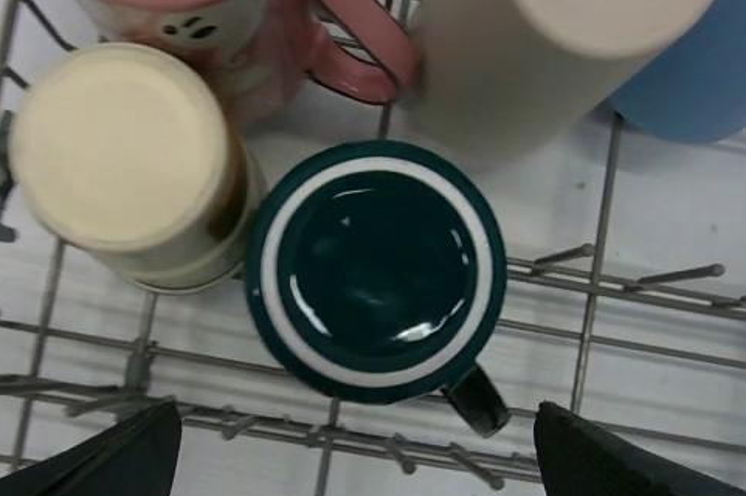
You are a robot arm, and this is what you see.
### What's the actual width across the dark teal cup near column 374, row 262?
7.8 centimetres

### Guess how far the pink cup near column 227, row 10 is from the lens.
17.1 centimetres

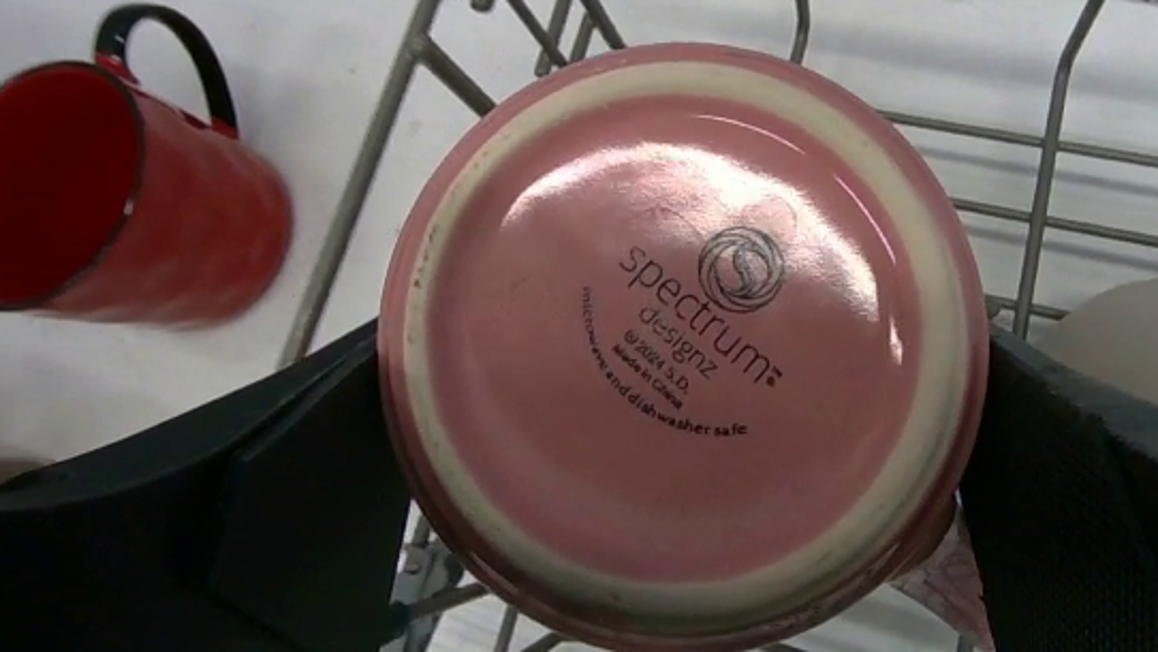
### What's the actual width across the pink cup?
8.1 centimetres

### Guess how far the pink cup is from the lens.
11.3 centimetres

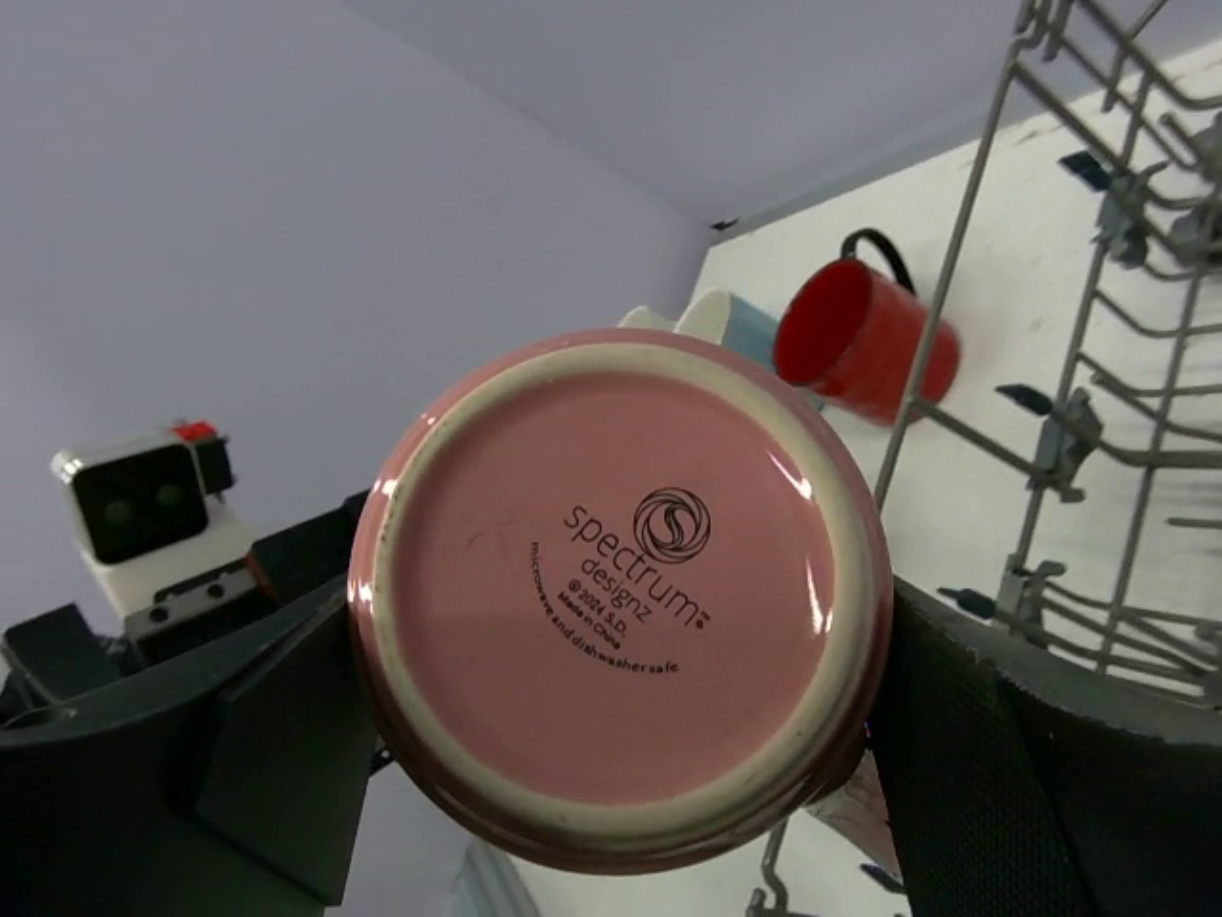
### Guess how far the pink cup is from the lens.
11.1 centimetres

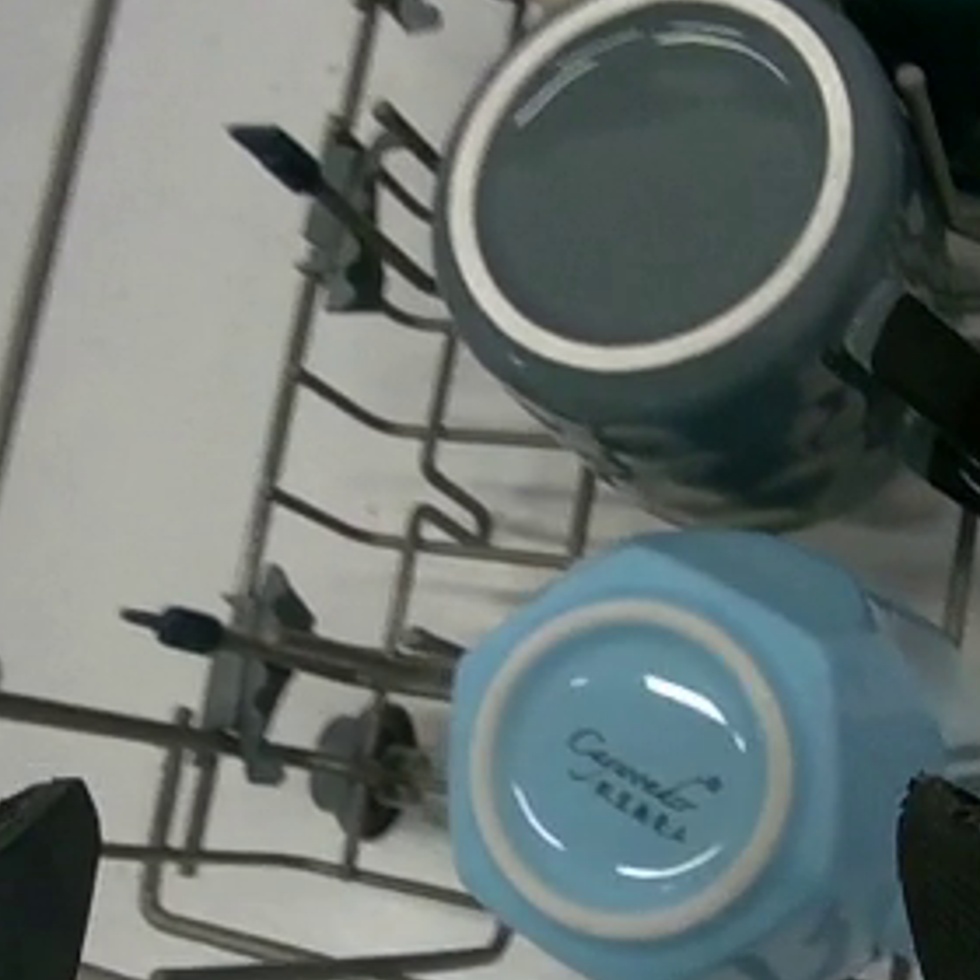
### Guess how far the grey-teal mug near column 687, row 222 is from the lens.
22.7 centimetres

